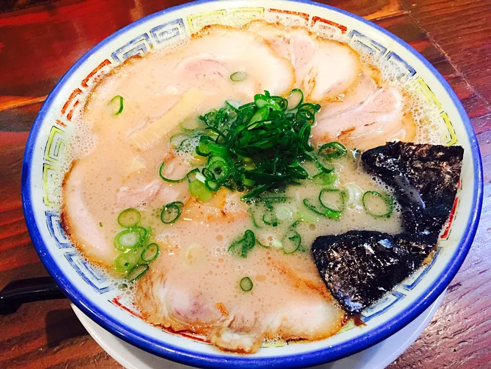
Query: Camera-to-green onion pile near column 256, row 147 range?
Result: 21.9 cm
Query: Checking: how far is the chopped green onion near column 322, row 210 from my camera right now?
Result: 21.6 cm
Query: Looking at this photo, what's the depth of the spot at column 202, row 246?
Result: 20.6 cm
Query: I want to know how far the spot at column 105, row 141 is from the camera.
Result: 23.5 cm
